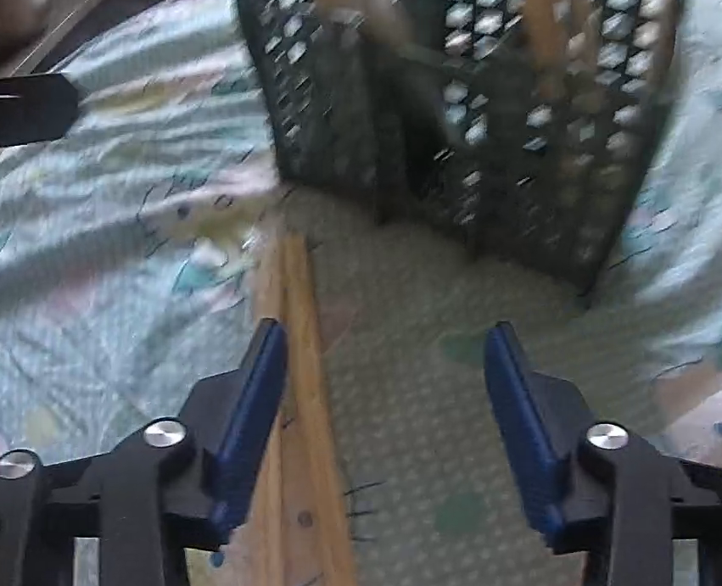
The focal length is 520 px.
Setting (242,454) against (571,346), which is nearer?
(242,454)

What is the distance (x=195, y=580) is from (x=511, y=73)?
8.13 inches

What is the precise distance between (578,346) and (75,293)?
0.775 ft

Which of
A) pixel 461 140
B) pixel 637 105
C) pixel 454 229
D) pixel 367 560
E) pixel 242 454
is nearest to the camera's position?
pixel 242 454

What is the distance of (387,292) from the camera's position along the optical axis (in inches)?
8.96

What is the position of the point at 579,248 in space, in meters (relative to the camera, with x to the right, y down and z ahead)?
(0.090, -0.016, 0.200)

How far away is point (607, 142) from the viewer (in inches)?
6.06

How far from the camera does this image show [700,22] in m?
0.35

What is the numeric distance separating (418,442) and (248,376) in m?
0.10

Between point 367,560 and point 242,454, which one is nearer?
point 242,454

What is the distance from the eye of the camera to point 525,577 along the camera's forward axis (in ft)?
0.50

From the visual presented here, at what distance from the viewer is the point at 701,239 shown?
0.23 m

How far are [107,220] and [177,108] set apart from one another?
11.0 centimetres

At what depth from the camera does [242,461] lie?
0.08 meters

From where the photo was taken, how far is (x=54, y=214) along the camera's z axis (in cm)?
27.1

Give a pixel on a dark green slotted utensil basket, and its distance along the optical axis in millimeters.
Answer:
(475,108), 173 millimeters

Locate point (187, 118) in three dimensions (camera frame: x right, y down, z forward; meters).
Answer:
(-0.115, -0.111, 0.314)

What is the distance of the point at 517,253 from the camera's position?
225mm
